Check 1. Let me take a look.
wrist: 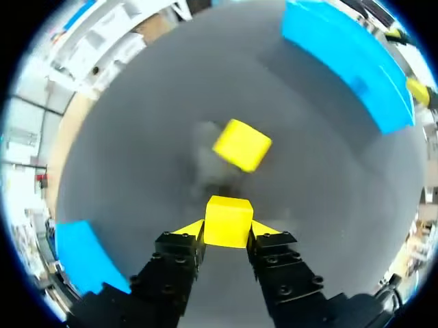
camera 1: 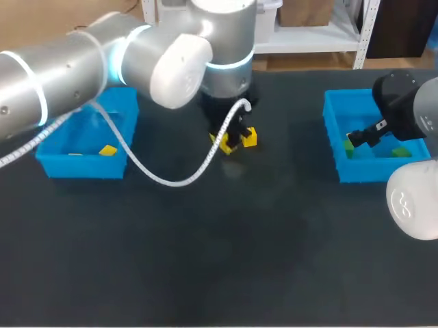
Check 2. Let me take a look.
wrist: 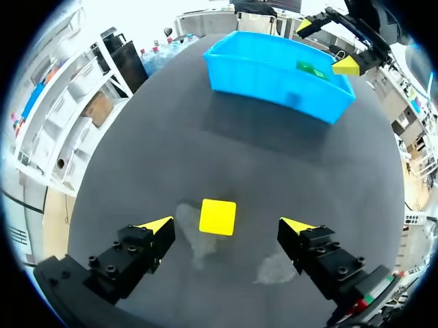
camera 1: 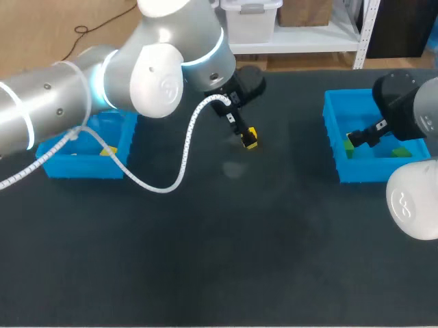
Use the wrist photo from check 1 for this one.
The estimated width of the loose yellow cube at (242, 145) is 3.9 cm.
